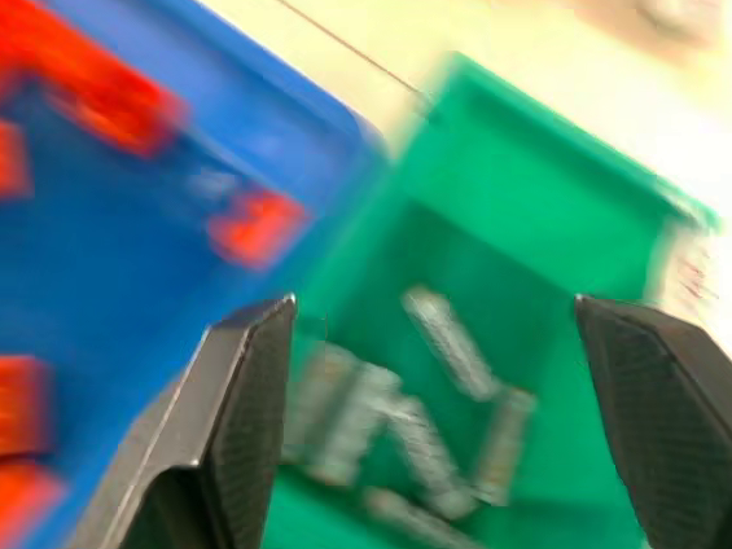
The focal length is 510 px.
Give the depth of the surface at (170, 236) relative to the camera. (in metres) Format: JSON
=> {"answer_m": 0.207}
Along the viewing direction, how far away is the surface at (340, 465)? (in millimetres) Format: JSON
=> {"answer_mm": 195}
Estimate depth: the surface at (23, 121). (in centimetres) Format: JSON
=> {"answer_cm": 20.5}
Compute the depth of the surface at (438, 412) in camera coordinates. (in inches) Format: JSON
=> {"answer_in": 8.5}
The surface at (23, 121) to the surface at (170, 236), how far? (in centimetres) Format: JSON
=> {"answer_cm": 7.6}
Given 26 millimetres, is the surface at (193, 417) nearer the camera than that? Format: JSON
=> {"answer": false}
